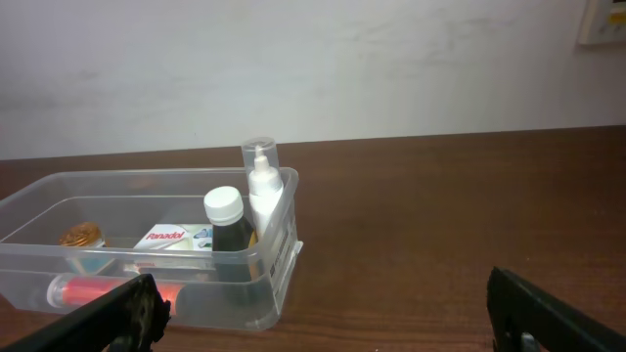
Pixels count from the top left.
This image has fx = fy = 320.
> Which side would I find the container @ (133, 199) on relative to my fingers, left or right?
Should be left.
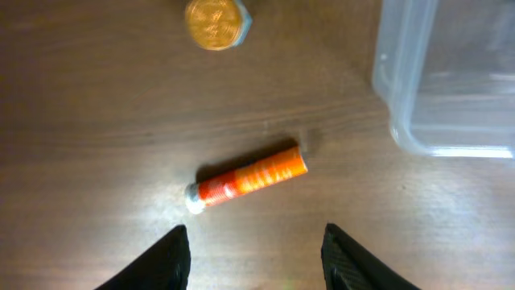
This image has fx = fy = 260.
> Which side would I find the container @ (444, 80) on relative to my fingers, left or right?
Should be right.
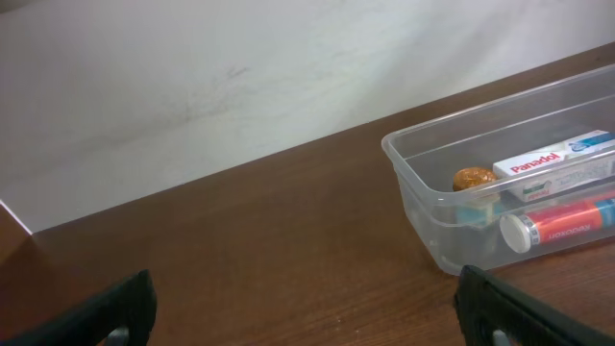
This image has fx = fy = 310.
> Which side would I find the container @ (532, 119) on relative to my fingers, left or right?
Should be right.
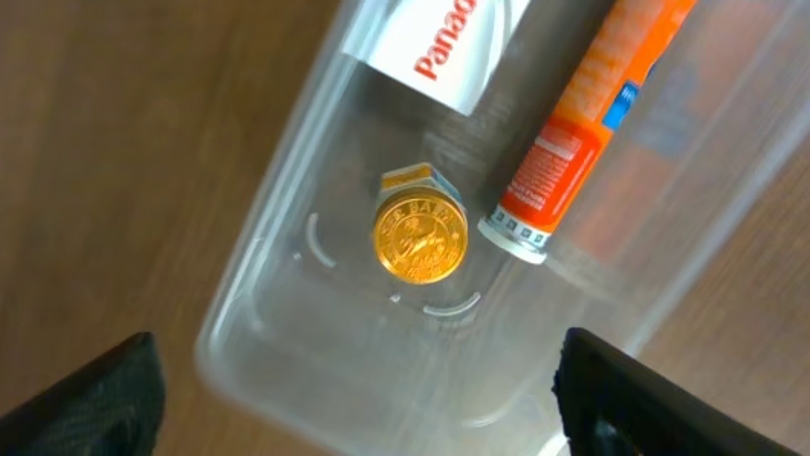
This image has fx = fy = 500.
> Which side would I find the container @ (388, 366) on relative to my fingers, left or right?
Should be right.
